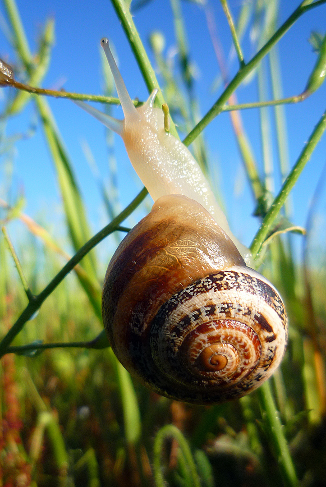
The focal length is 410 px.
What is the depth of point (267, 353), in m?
0.06
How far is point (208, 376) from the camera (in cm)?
5.6
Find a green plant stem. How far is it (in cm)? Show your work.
Position in the image: (266, 103)
Edge pixels: (221, 110), (308, 94)
Span in the image = sqrt((308 - 221)^2 + (110 - 94)^2) = 88 px
Actual span: about 1.2 cm
Distance from the camera = focal length * actual span / span in the image = 410 * 1.2 / 88 = 5.6 cm
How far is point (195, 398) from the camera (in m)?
0.06
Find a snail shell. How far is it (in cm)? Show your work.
Position in the image: (191, 307)
Edge pixels: (140, 221), (242, 395)
Span in the image = sqrt((242 - 140)^2 + (395 - 221)^2) = 202 px
Actual span: about 2.8 cm
Distance from the camera = focal length * actual span / span in the image = 410 * 2.8 / 202 = 5.7 cm
